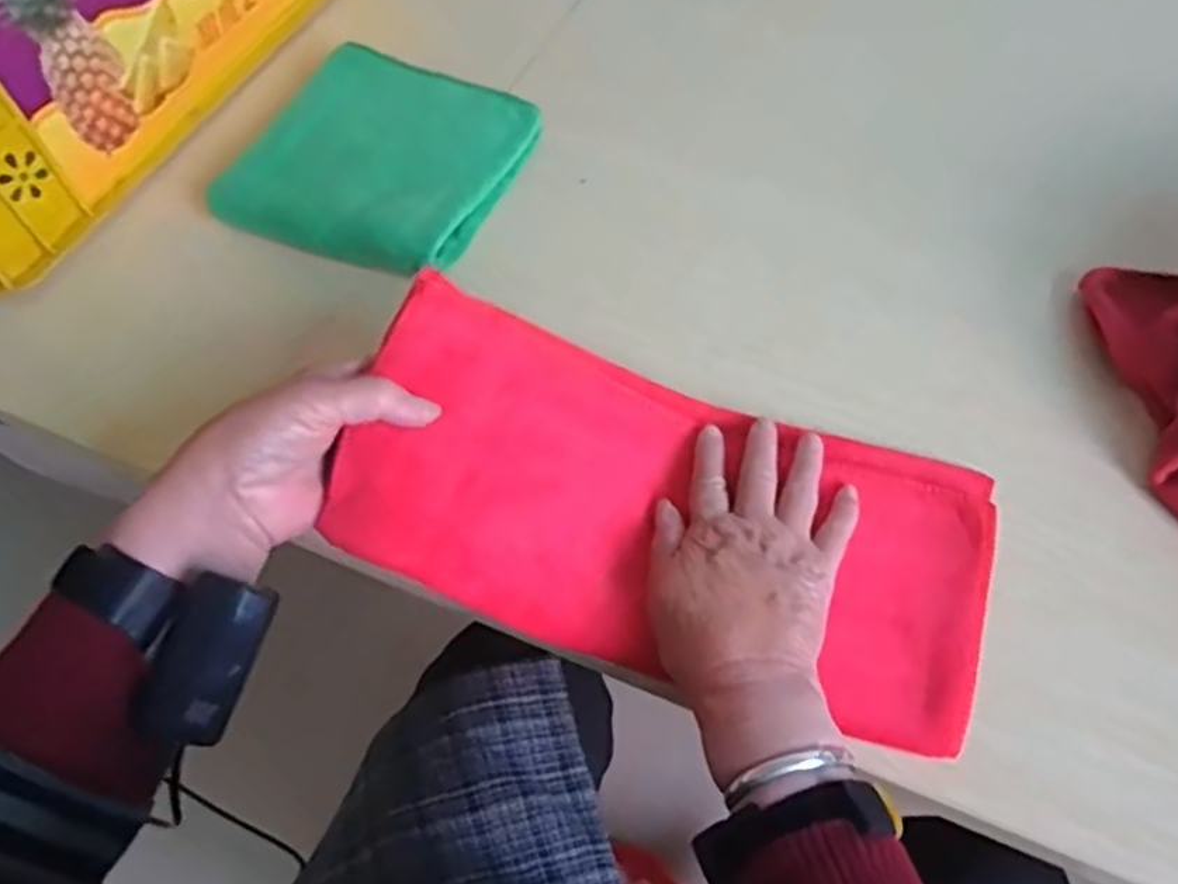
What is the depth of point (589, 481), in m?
0.41
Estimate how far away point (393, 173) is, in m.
0.57
